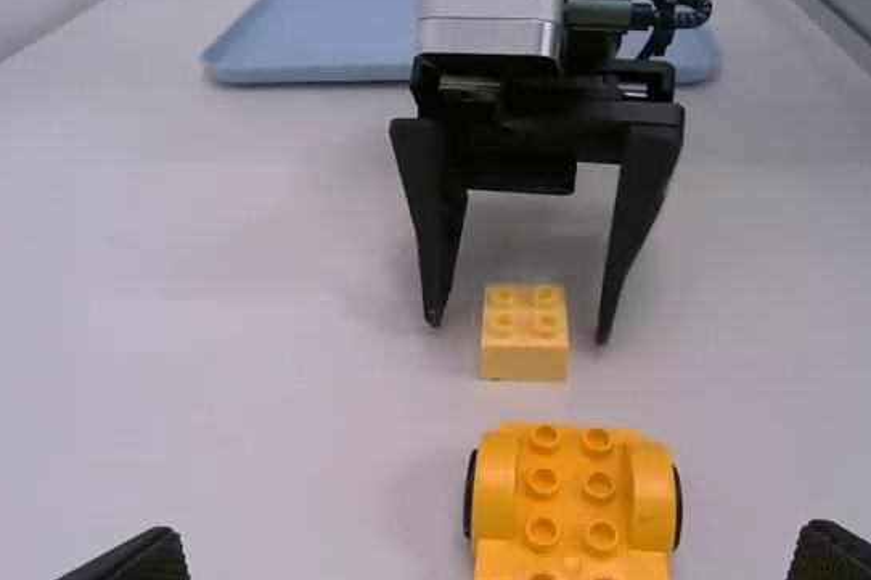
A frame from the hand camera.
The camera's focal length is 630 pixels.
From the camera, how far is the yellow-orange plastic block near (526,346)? I'd estimate 0.231 m.
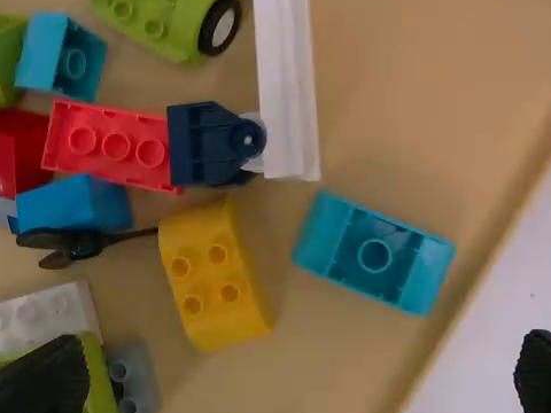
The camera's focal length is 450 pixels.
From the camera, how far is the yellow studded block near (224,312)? I'd estimate 0.181 m.
